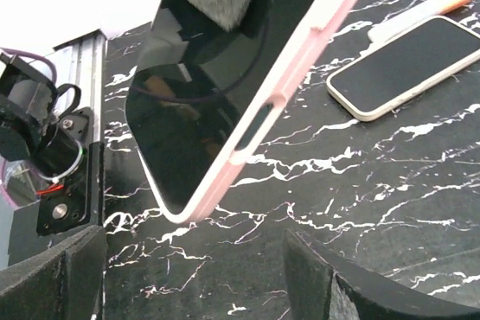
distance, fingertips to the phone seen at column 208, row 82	0.060 meters
